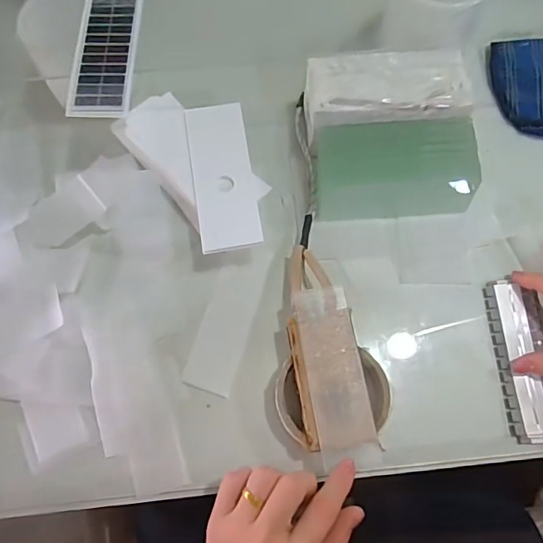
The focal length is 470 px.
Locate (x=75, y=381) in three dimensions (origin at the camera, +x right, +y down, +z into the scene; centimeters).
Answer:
(-16.1, 9.0, 37.8)

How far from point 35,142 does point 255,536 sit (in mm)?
420

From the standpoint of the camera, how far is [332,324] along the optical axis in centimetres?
37.3

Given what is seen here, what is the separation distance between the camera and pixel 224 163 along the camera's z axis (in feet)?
1.383

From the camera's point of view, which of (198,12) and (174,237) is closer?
(174,237)

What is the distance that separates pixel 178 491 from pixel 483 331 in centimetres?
28.8

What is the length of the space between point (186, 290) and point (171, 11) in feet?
1.361

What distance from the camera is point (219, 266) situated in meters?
0.431

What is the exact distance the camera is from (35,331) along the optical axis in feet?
1.255

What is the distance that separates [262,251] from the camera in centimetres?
43.6

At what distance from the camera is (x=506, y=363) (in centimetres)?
39.7

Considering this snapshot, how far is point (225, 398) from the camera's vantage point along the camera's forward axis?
0.389 m

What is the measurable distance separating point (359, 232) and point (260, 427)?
0.194 m

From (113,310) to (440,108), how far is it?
334 mm

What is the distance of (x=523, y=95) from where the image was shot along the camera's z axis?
48.3 cm

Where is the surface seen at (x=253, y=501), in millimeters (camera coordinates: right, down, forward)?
(-12, 149, 301)

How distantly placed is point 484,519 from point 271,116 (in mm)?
476

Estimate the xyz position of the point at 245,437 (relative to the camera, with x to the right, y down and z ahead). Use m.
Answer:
(-0.022, 0.137, 0.381)

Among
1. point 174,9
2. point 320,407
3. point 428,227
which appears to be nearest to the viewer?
point 320,407

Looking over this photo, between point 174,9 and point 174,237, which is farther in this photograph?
point 174,9

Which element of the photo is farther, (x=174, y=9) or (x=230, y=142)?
(x=174, y=9)

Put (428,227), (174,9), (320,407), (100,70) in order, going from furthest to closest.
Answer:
(174,9) > (428,227) > (100,70) > (320,407)

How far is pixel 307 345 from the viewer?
36.9 centimetres
